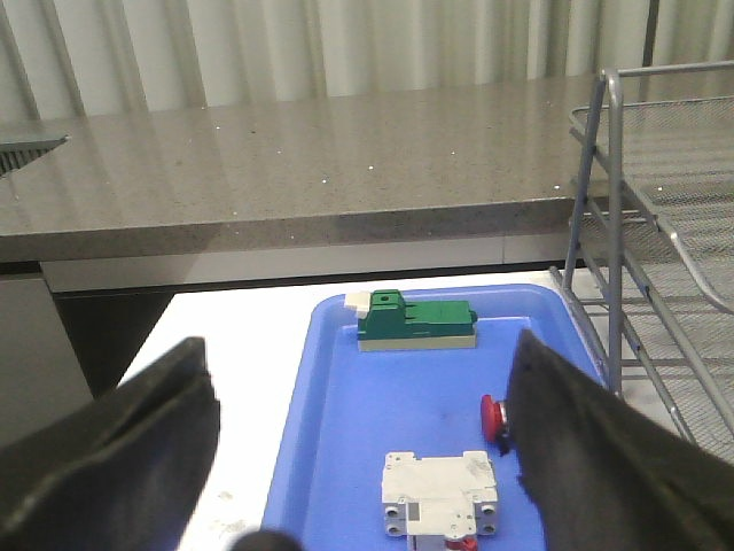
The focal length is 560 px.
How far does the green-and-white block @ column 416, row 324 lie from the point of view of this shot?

560 millimetres

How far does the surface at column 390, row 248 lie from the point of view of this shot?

695 millimetres

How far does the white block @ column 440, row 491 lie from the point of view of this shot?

379 millimetres

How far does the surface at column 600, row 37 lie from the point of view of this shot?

1182 millimetres

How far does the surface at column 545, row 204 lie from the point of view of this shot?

650 millimetres

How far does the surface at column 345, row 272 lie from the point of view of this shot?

717 millimetres

